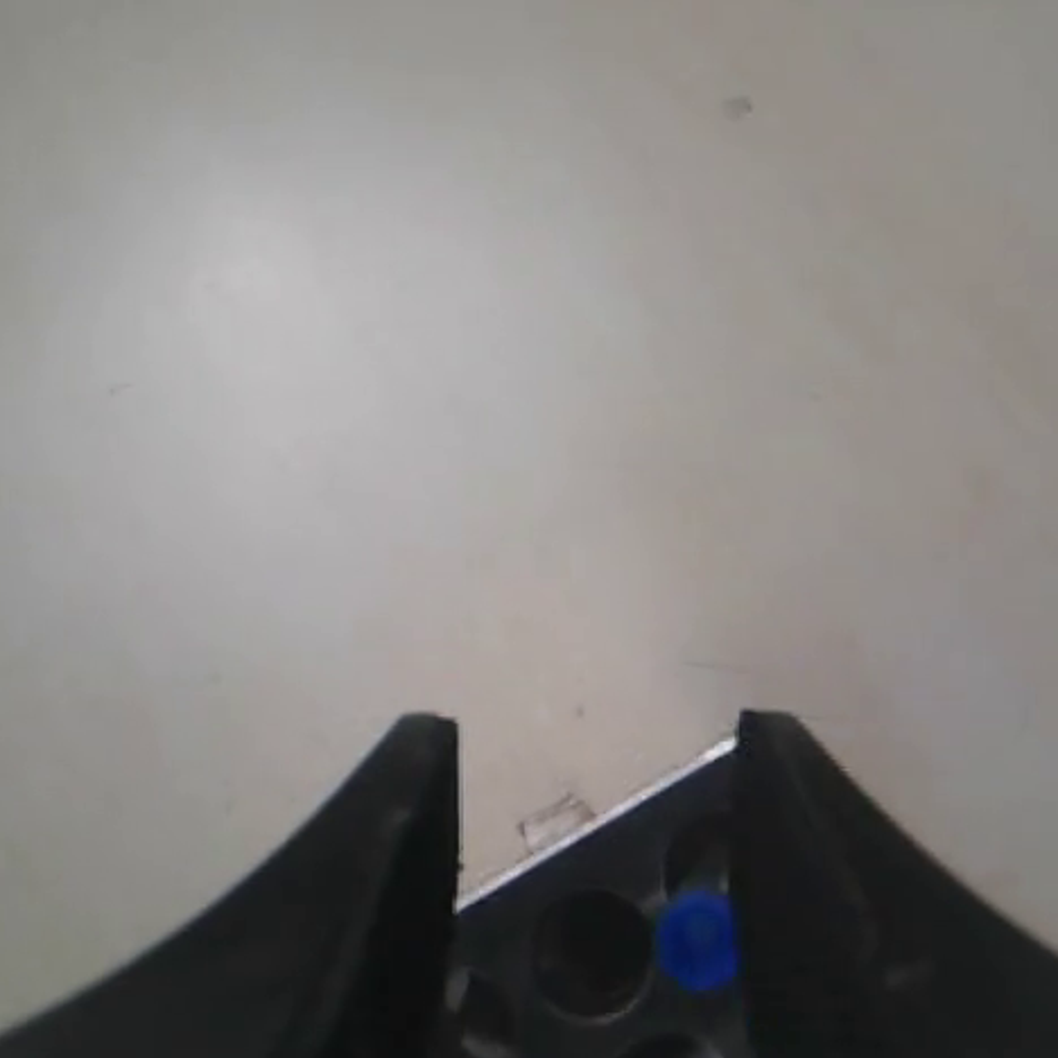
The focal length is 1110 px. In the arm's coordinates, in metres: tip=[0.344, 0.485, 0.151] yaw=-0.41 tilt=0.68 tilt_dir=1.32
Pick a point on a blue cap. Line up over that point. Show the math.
Blue cap: at (697, 941)
Where the gripper would land: (645, 818)
Gap right in the picture ≈ 0.009 m
Gap up in the picture ≈ -0.018 m
Picture right, in the arm's axes = (cos(yaw), sin(yaw)) = (cos(-0.41), sin(-0.41)) = (0.917, -0.399)
Picture up, in the arm's axes = (-sin(yaw), cos(yaw)) = (0.399, 0.917)
Move = gap right × picture right + gap up × picture up = 0.009 × (0.917, -0.399) + (-0.018) × (0.399, 0.917) = (0.001, -0.020) m
New position = tip + move = (0.344, 0.485) + (0.001, -0.020) = (0.345, 0.465) m
Distance to move = √(0.001² + (-0.020)²) = 0.02002 m
Already lined up (within 0.02 m)? 0.02002 ≥ 0.02, so no
